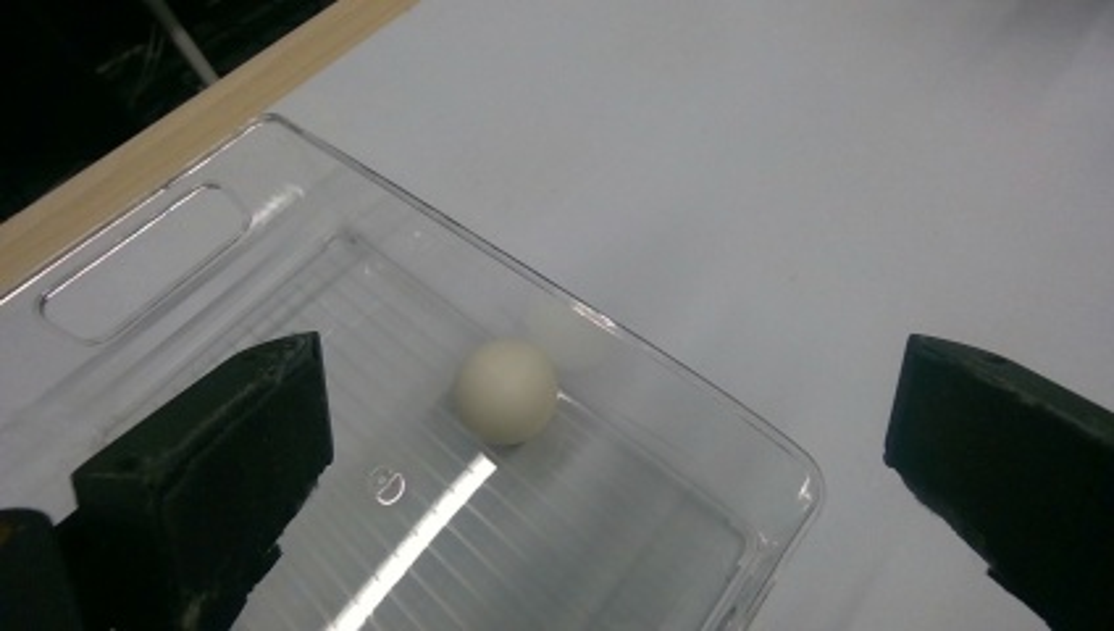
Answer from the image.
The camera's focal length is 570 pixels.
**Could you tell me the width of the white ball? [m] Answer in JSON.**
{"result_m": 0.039}

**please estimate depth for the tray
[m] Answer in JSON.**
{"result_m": 0.218}

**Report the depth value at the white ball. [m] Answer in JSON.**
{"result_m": 0.215}

